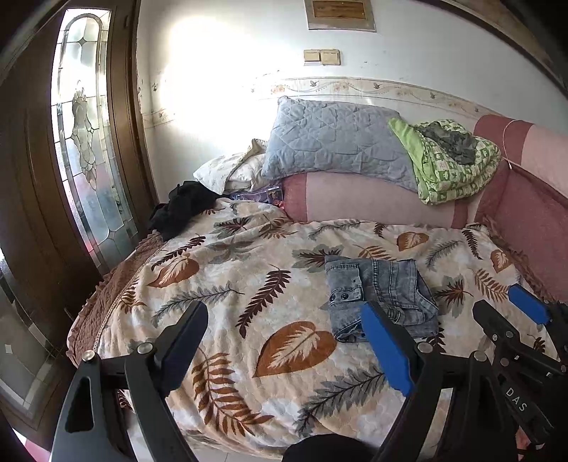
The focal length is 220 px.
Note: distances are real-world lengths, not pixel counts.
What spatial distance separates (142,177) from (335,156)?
109.3 centimetres

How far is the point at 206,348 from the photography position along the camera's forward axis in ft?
1.185

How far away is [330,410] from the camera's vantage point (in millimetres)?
255

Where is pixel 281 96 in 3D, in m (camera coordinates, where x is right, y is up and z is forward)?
(-0.007, 0.705, 0.864)

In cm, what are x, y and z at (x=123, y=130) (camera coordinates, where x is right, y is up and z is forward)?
(-88.3, 62.8, 83.6)

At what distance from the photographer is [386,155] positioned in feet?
2.203

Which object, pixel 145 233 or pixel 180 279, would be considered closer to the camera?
pixel 180 279

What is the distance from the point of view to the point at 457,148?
57.3cm

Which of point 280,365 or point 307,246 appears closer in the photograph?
point 280,365

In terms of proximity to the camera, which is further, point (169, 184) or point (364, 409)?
point (169, 184)

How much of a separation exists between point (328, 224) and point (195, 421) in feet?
2.334

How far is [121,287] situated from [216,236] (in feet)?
1.193

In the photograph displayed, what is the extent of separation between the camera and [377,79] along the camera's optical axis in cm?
72.7

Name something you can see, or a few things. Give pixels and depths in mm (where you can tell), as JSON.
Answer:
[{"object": "leaf-patterned bedspread", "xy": [231, 284], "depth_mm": 511}, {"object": "grey denim pants", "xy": [382, 297]}]

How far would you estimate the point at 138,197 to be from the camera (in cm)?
105.7

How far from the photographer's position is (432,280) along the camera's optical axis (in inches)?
18.63

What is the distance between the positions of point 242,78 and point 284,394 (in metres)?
1.222

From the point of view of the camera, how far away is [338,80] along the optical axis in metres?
0.775
